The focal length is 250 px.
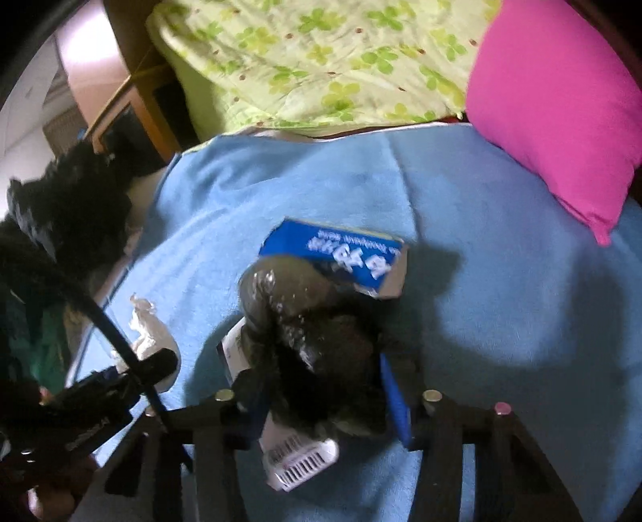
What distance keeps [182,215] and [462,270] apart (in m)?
0.465

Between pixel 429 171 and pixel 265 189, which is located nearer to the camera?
pixel 429 171

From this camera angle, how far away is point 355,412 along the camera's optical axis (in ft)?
0.282

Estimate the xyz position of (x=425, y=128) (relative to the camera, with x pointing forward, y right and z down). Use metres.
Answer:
(0.376, 0.192, -0.295)

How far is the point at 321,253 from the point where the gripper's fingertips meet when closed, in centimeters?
5.9

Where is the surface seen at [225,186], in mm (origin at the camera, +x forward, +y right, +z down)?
(392, -177, -172)

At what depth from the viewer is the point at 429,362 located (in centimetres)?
12.9

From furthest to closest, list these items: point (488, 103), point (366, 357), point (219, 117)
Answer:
1. point (219, 117)
2. point (488, 103)
3. point (366, 357)

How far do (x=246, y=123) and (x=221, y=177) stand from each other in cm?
42.8

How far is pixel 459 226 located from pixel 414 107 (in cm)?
45.3

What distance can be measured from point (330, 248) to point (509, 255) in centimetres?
14.2

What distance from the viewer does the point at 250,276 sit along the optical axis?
0.122 m

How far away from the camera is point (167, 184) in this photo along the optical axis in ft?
1.417

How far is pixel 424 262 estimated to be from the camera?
0.176 meters

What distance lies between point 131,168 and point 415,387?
1047 mm

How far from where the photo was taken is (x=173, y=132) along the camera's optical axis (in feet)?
2.053

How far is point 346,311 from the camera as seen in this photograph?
110mm

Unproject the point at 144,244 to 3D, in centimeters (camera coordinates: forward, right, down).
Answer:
(40.7, -37.3, -8.0)

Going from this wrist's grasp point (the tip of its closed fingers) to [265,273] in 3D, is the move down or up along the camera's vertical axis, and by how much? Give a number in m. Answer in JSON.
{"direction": "up", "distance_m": 0.041}

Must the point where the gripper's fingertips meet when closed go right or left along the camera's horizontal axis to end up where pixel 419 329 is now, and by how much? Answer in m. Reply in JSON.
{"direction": "right", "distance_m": 0.058}

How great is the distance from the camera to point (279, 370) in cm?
9.8

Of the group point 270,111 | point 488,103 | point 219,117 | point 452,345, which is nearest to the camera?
point 452,345

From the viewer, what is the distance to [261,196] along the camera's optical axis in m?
0.348

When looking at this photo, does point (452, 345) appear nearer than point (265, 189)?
Yes

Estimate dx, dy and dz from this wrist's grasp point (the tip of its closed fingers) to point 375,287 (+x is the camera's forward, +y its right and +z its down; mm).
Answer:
(1, 26, -34)

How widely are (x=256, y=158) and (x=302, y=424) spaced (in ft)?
1.452
